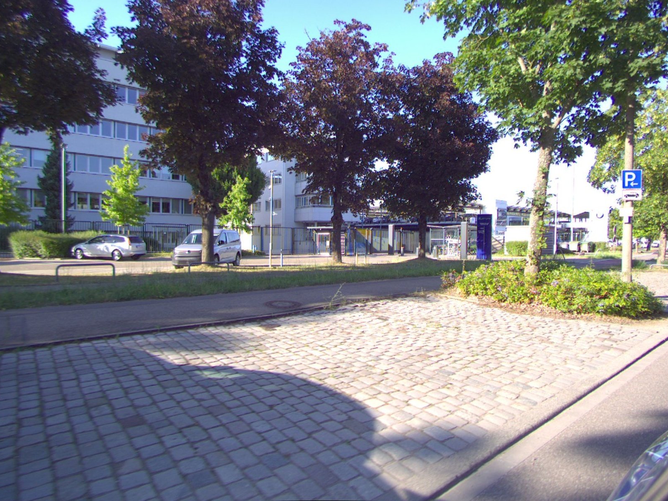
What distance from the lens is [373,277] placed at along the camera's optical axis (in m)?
13.4

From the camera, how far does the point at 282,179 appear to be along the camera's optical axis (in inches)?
2317

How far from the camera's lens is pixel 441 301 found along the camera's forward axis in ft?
32.1

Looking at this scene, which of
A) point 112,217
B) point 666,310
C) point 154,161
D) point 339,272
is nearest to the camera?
point 666,310

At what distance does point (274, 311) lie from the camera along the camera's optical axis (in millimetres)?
7743

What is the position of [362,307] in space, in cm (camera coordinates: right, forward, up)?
(58, 859, -113)

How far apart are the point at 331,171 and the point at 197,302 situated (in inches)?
469

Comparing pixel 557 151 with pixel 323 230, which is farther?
pixel 323 230

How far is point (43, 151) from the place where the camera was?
126 ft

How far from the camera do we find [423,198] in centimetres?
2186

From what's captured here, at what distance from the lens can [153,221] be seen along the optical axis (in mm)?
44487

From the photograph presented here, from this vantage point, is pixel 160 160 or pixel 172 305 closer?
pixel 172 305

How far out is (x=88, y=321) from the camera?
6305 mm

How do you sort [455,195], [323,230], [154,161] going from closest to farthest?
1. [154,161]
2. [455,195]
3. [323,230]

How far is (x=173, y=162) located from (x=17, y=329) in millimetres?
10480

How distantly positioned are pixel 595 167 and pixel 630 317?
20.1 m

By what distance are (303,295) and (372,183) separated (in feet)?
49.1

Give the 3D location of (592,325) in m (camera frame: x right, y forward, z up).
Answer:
(4.56, 7.42, -1.26)

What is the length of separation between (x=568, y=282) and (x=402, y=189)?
15.5 metres

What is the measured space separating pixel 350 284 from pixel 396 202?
14.0 m

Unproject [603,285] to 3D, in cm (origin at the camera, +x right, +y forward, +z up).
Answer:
(558, 869, -69)

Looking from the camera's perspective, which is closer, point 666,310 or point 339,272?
point 666,310

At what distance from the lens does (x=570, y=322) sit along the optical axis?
7576 mm
